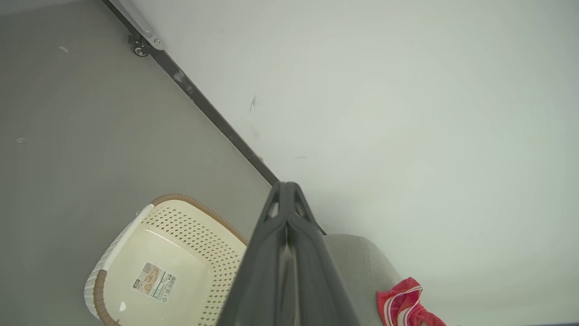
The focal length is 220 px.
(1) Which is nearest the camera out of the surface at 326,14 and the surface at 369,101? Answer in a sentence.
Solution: I'd say the surface at 326,14.
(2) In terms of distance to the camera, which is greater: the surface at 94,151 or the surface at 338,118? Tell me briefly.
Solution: Probably the surface at 338,118.
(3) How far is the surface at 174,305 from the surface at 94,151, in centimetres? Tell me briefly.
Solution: Somewhere around 40.4 centimetres.
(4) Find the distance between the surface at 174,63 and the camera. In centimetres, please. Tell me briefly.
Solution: Around 73.4 centimetres.
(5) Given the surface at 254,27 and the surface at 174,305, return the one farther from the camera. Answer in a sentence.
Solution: That's the surface at 254,27.
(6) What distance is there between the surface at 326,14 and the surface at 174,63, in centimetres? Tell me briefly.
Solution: Best guess: 51.8 centimetres.
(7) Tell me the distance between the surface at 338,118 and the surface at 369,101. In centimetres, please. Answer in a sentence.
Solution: My estimate is 11.5 centimetres.
